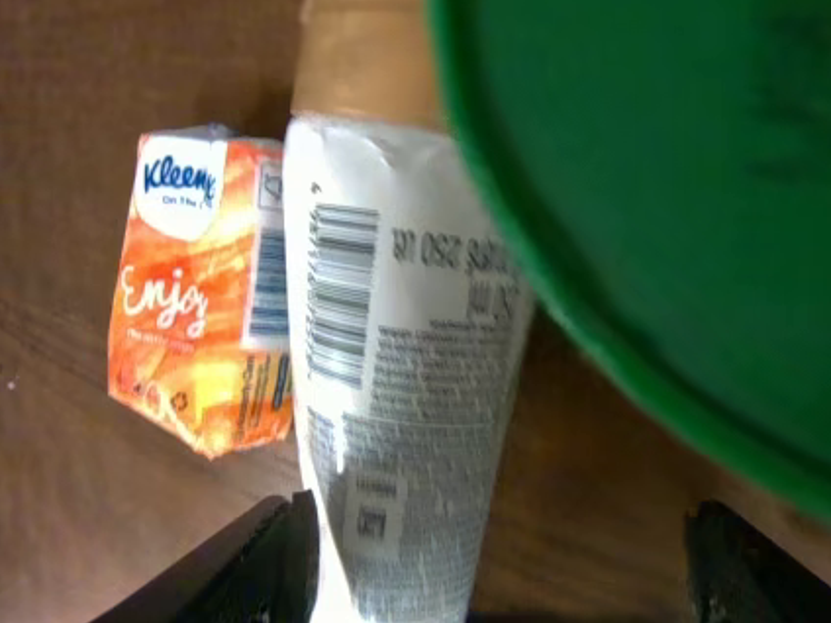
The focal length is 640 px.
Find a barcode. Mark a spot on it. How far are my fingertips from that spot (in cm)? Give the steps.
Where the fingertips would meet: pixel (483, 536), depth ≈ 9.5 cm
Barcode: pixel (336, 279), depth ≈ 9.2 cm
Ahead = object depth − fingertip depth = 9.2 − 9.5 = -0.3 cm
Right of the fingertips ≈ -2.1 cm
Down from the fingertips ≈ -3.8 cm
Distance = √(ahead² + right² + down²) = √((-0.3)² + (-2.1)² + (-3.8)²) = 4.4 cm
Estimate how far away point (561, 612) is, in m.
0.125
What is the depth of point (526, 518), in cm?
13.0
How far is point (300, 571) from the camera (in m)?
0.092
